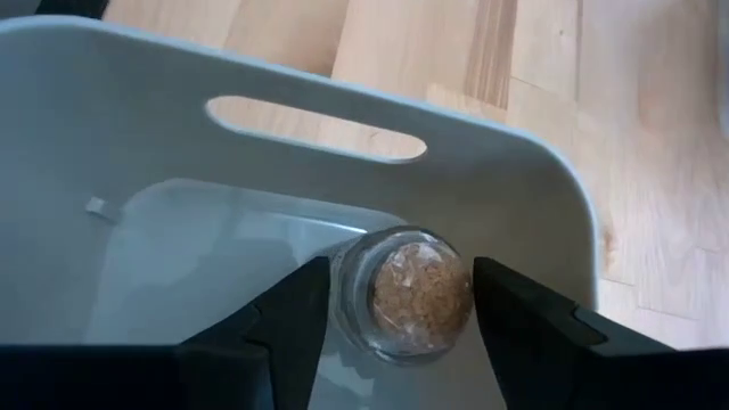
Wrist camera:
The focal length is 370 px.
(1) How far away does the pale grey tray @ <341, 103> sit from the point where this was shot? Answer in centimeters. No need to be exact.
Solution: 8 centimeters from the camera.
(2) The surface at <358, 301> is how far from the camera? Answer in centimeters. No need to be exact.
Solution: Roughly 10 centimeters from the viewpoint.
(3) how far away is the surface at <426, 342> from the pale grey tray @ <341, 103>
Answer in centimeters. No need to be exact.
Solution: Approximately 6 centimeters.
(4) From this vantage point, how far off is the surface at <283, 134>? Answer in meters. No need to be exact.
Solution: That's 0.16 meters.
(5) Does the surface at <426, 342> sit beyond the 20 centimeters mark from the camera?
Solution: no
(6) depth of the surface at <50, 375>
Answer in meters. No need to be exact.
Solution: Estimated at 0.04 meters.
